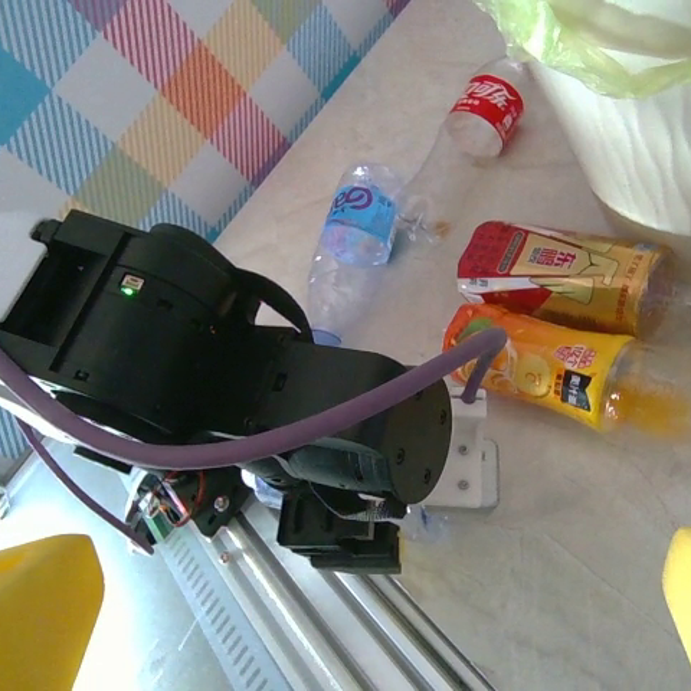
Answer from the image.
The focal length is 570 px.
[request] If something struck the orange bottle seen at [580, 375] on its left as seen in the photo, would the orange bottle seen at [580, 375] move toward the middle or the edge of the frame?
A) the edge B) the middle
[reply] A
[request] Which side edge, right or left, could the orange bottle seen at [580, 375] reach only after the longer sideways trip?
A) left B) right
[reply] A
